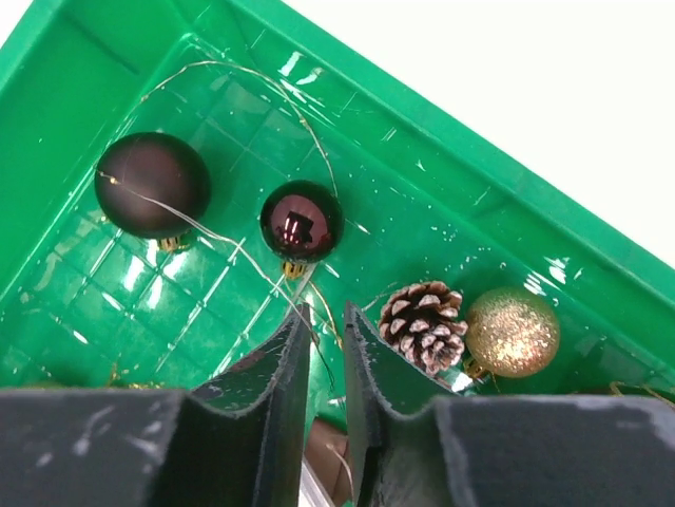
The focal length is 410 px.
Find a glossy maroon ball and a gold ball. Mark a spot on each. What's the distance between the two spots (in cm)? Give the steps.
Glossy maroon ball: at (301, 217), depth ≈ 17.2 cm
Gold ball: at (514, 327), depth ≈ 16.2 cm
Offset across the image ≈ 9.6 cm
Depth offset = 17.2 - 16.2 = 1.0 cm
Total distance = sqrt(offset across the image^2 + depth offset^2) = sqrt(9.6^2 + 1.0^2) = 9.7 cm
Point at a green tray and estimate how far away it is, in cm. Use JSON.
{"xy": [439, 205], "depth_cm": 19.4}
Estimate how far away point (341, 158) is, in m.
0.20
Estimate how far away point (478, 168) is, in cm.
13.9
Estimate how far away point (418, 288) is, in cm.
17.0
